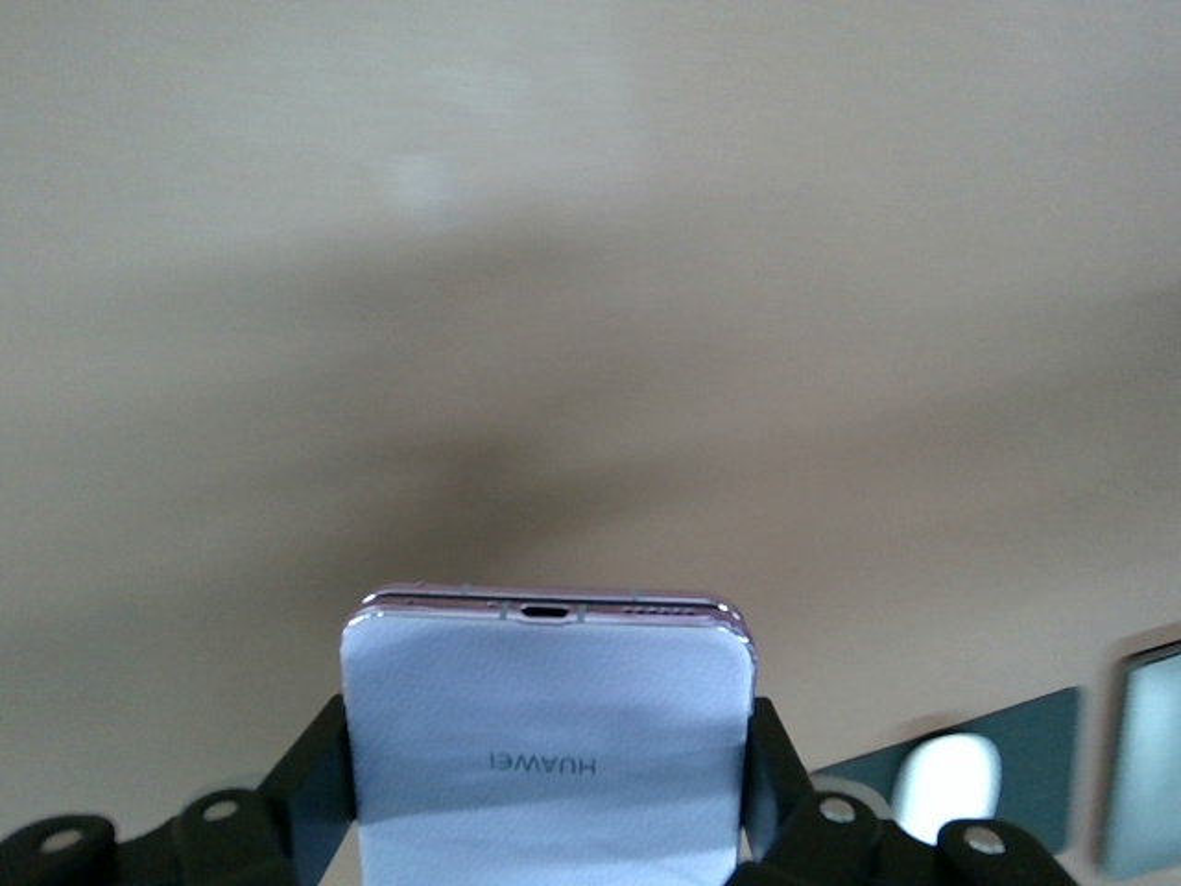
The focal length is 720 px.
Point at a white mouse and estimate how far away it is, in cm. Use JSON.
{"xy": [949, 779], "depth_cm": 45.0}
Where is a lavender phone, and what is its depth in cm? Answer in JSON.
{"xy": [547, 737], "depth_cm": 12.7}
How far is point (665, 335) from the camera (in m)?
0.33
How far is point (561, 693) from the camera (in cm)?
12.5
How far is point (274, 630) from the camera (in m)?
0.34
